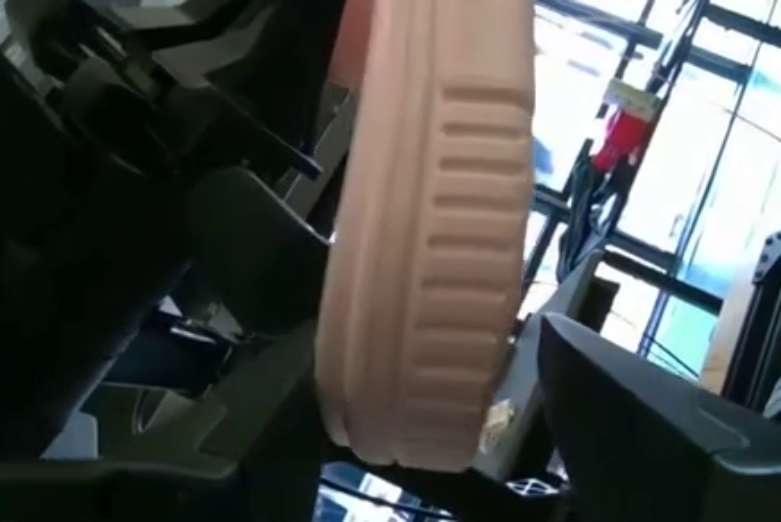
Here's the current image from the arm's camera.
Break down the path from the hand to the light-pink slide located at 436,40 into its three gripper-frame parts. (Unit: meters) A rough figure will do. Count left and up and forward as positive. (0.00, 0.05, -0.01)
